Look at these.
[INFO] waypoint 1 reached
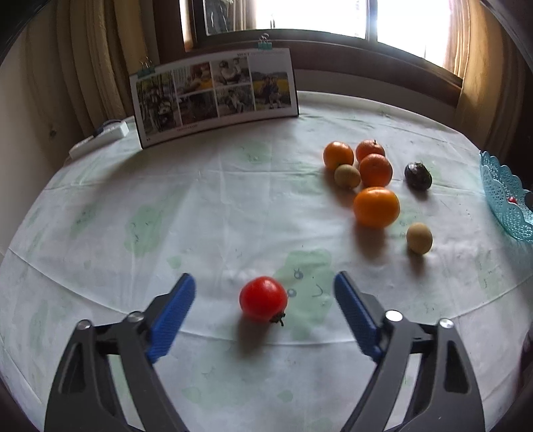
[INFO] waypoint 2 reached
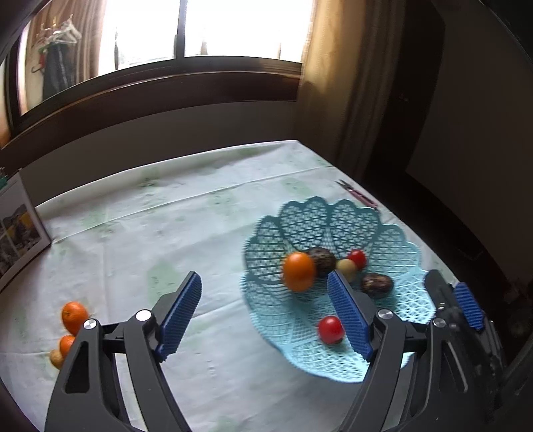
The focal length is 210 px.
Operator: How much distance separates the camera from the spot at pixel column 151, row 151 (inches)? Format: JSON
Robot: {"result_in": 22.6}
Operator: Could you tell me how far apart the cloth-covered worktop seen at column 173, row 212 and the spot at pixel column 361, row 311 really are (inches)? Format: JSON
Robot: {"result_in": 11.1}
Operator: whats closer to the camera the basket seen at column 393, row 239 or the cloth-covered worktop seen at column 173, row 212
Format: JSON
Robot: {"result": "basket"}
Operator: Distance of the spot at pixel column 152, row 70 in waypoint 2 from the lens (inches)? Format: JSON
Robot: {"result_in": 18.8}
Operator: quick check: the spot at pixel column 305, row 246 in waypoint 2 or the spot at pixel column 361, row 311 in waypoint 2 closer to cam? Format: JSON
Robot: {"result": "spot at pixel column 361, row 311 in waypoint 2"}
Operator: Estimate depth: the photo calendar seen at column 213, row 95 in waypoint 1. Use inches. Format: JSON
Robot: {"result_in": 11.6}
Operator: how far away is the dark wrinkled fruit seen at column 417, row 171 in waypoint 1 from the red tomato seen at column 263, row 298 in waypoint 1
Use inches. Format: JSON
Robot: {"result_in": 9.1}
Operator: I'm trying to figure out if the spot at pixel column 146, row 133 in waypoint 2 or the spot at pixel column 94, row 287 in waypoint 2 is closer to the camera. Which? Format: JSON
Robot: {"result": "spot at pixel column 94, row 287 in waypoint 2"}
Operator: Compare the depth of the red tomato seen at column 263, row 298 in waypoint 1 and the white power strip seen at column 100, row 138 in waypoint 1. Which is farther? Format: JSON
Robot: {"result": "white power strip"}
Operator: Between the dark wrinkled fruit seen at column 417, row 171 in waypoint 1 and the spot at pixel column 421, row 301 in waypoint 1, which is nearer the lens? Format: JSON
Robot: {"result": "spot at pixel column 421, row 301 in waypoint 1"}
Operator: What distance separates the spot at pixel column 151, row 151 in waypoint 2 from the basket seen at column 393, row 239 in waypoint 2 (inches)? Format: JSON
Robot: {"result_in": 27.1}
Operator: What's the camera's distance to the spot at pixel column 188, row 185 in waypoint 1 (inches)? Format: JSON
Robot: {"result_in": 8.7}
